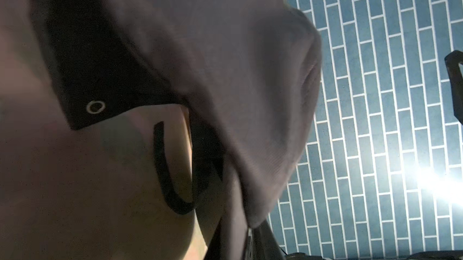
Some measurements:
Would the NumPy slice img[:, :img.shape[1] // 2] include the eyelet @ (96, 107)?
yes
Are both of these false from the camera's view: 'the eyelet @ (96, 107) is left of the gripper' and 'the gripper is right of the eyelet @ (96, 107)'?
no
